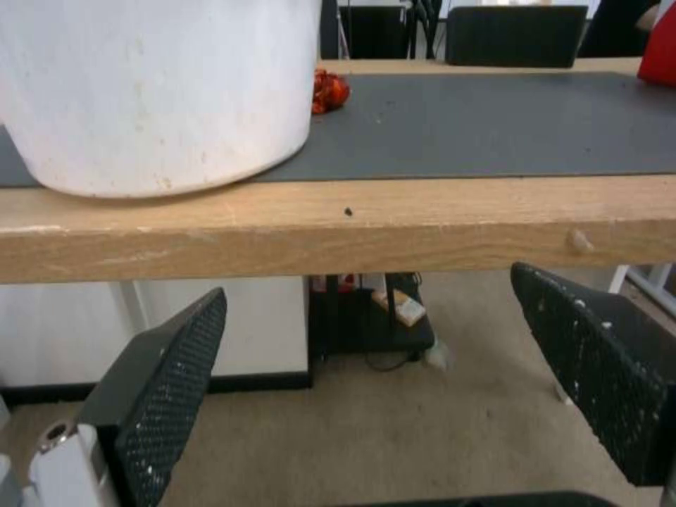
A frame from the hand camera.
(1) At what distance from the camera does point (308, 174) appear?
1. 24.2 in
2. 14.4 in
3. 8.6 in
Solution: 3.
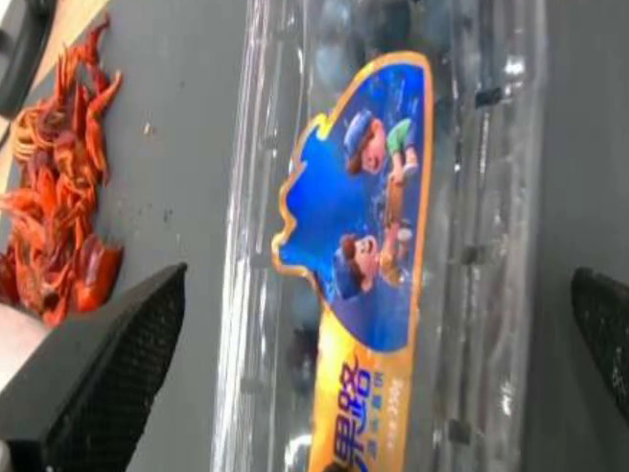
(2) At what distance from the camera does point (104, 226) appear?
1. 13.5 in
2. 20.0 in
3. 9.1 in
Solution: 1.
